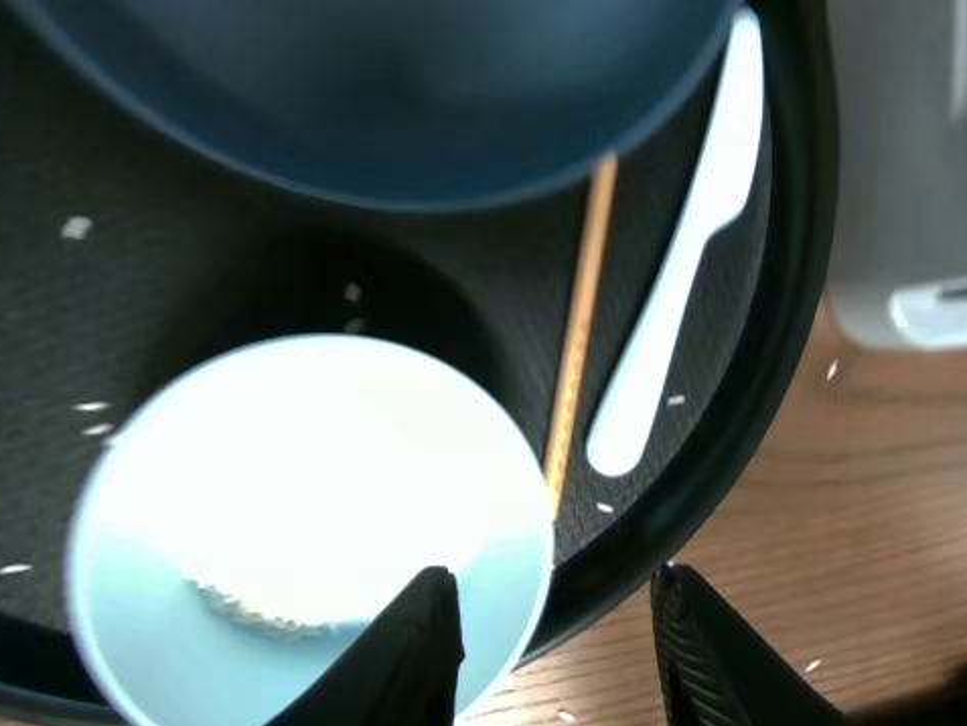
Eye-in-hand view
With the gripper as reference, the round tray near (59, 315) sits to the left.
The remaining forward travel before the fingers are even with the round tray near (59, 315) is 104mm.
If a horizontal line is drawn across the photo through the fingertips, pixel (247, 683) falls below it.
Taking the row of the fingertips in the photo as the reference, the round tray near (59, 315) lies above it.
